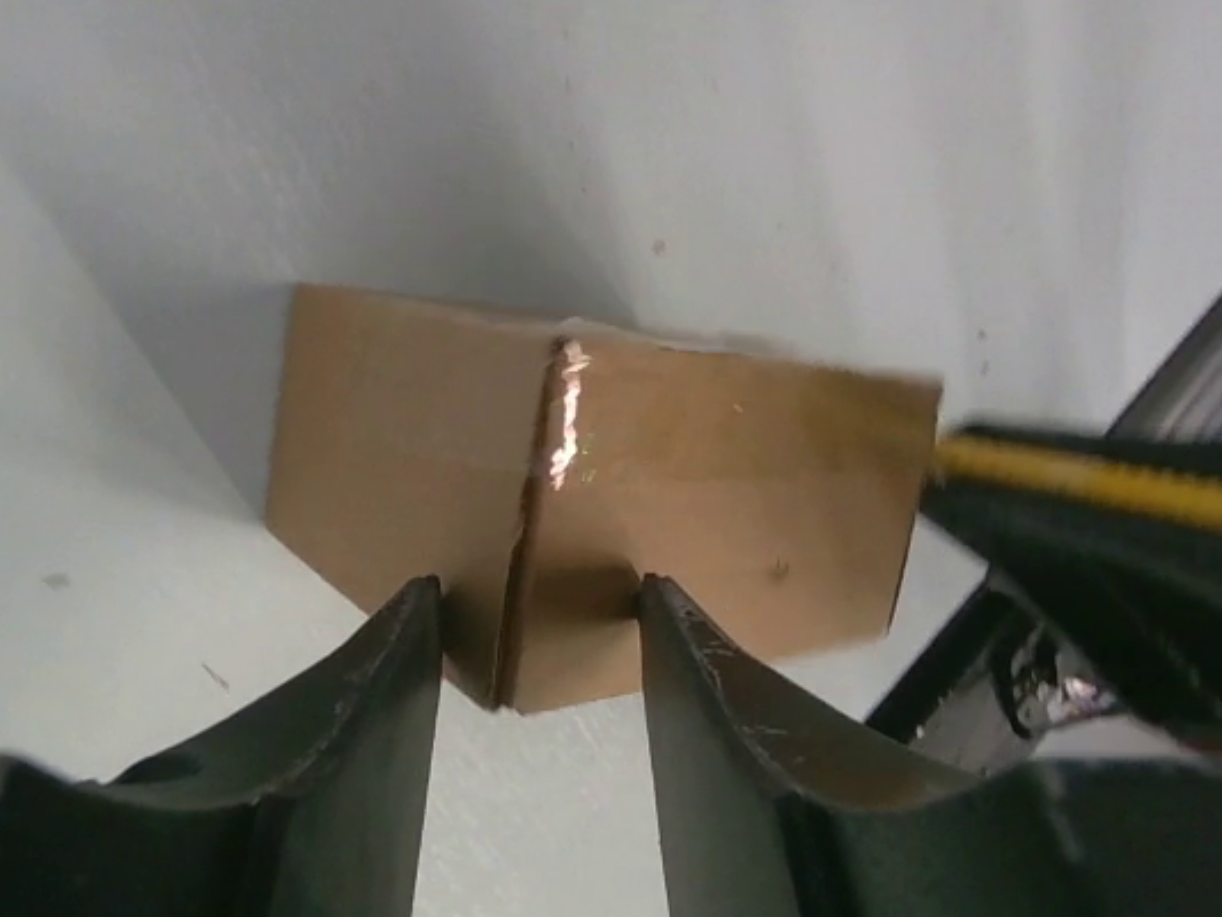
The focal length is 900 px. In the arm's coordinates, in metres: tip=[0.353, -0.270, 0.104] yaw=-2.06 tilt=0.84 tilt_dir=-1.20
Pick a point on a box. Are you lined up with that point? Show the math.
Box: at (528, 461)
Where the gripper would land if lowered straight down: (537, 576)
Error right in the picture ≈ -0.006 m
Error up in the picture ≈ 0.022 m
Picture right, in the arm's axes = (cos(yaw), sin(yaw)) = (cos(-2.06), sin(-2.06)) = (-0.470, -0.883)
Picture up, in the arm's axes = (-sin(yaw), cos(yaw)) = (0.883, -0.470)
Move = error right × picture right + error up × picture up = -0.006 × (-0.470, -0.883) + 0.022 × (0.883, -0.470) = (0.022, -0.005) m
Target = tip + move = (0.353, -0.270) + (0.022, -0.005) = (0.375, -0.275) m
Distance to move = √(0.022² + (-0.005)²) = 0.023 m
Lined up (within 0.02 m)? 0.023 ≥ 0.02, so no
